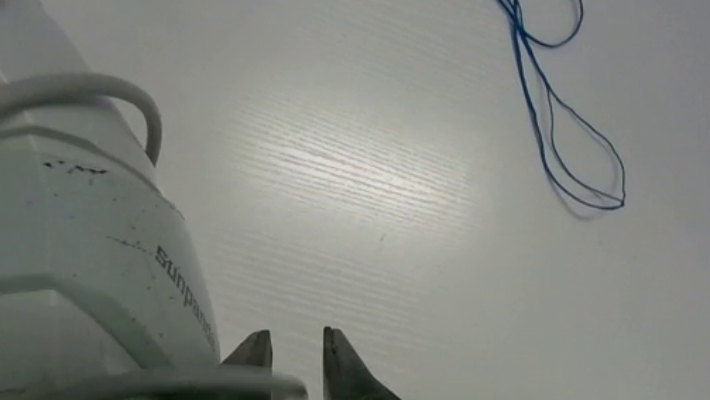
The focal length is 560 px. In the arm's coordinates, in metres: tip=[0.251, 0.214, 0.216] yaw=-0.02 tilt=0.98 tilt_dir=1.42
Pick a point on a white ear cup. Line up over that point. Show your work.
White ear cup: at (45, 253)
Spot straight below the gripper: (252, 333)
Error right in the picture: about -0.049 m
Error up in the picture: about 0.018 m
Picture right, in the arm's axes = (cos(yaw), sin(yaw)) = (cos(-0.02), sin(-0.02)) = (1.000, -0.020)
Picture up, in the arm's axes = (-sin(yaw), cos(yaw)) = (0.020, 1.000)
Move = error right * picture right + error up * picture up = -0.049 * (1.000, -0.020) + 0.018 * (0.020, 1.000) = (-0.049, 0.019) m
New position = tip + move = (0.251, 0.214) + (-0.049, 0.019) = (0.202, 0.233) m
Distance to move = sqrt((-0.049)^2 + 0.019^2) = 0.053 m
Lined up before moving (within 0.02 m)? 0.053 >= 0.02, so no
